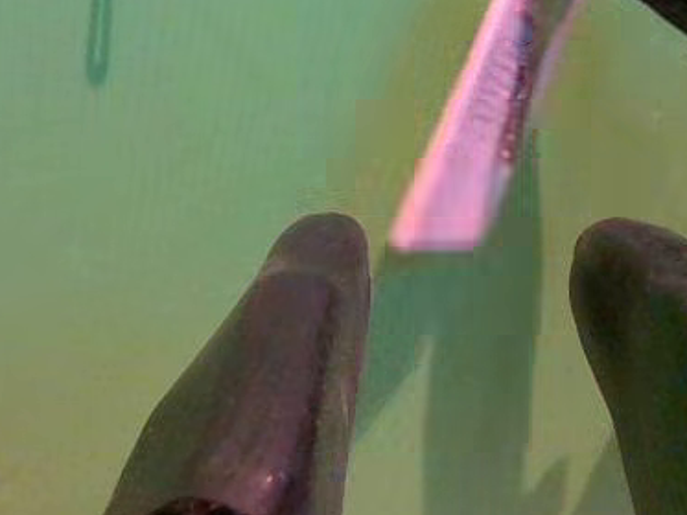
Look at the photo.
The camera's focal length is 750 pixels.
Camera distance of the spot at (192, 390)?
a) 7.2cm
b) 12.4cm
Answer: a)
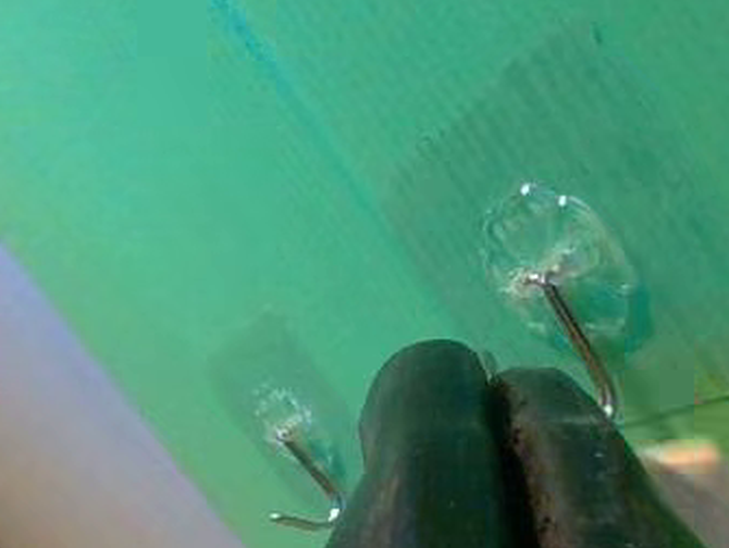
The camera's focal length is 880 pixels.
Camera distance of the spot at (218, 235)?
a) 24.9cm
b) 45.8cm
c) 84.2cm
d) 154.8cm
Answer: a)
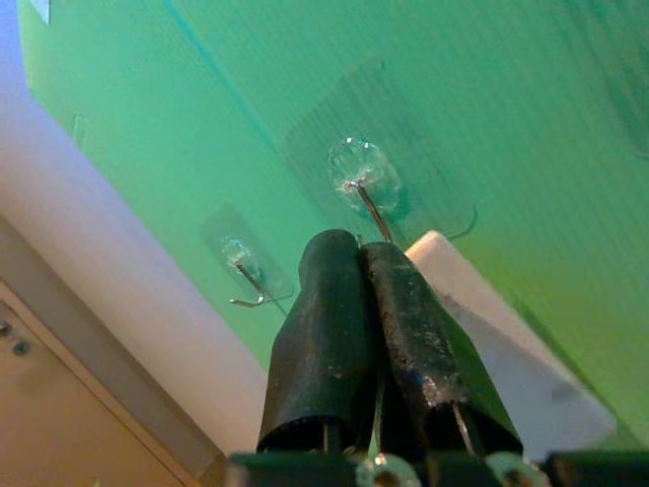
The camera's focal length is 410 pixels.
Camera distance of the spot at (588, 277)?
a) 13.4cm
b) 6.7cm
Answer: a)
